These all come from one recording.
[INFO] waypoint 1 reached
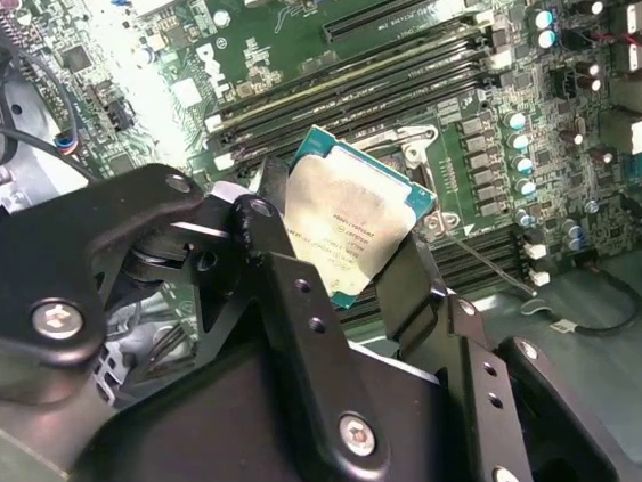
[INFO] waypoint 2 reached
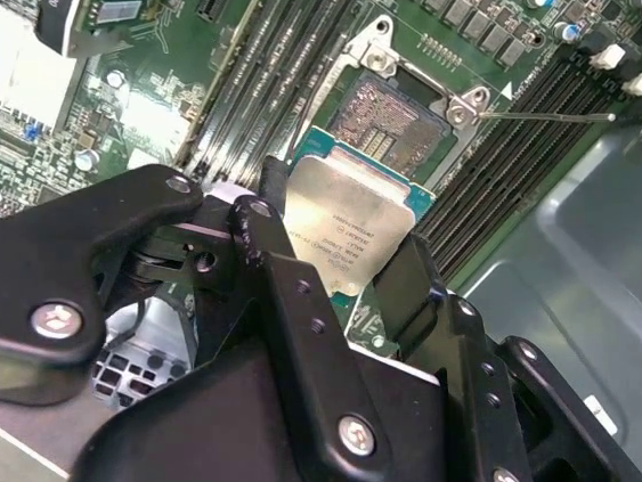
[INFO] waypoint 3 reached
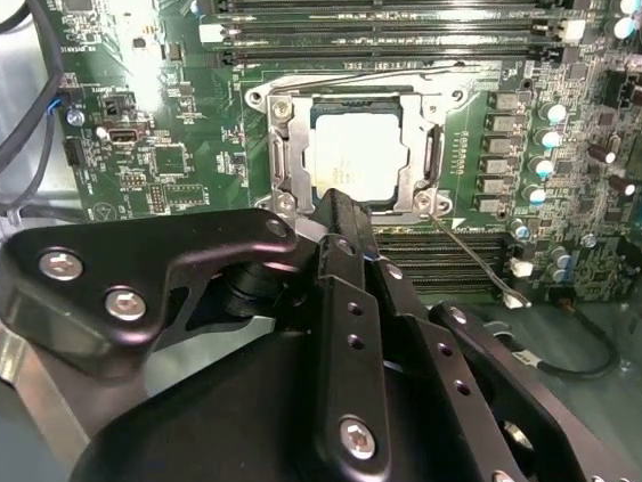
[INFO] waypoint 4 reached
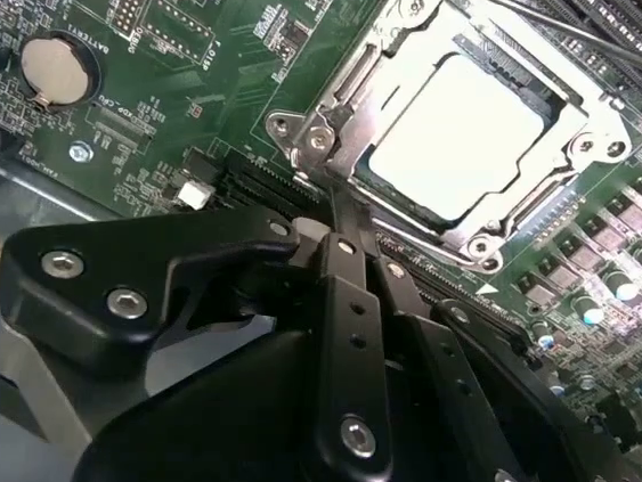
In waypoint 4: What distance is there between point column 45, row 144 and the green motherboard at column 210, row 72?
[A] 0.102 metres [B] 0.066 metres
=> B
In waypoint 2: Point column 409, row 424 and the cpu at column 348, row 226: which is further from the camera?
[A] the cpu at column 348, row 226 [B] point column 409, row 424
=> A
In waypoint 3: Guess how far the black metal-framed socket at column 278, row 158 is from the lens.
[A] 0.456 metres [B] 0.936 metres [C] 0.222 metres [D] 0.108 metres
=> C
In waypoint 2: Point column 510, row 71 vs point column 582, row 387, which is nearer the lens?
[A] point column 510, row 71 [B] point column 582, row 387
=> B
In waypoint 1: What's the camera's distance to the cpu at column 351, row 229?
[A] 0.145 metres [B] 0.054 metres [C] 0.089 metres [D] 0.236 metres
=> A
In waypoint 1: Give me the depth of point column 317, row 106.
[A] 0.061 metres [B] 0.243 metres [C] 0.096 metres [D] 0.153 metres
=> B
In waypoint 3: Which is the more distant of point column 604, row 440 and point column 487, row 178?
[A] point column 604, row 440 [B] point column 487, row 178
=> B
